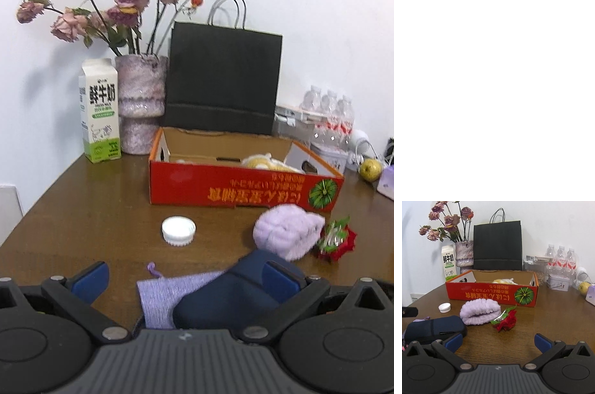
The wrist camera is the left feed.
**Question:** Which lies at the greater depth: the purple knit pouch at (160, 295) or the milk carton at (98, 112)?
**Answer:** the milk carton

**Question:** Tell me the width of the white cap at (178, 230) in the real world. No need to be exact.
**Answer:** 4 cm

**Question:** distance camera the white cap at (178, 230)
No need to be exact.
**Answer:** 29 cm

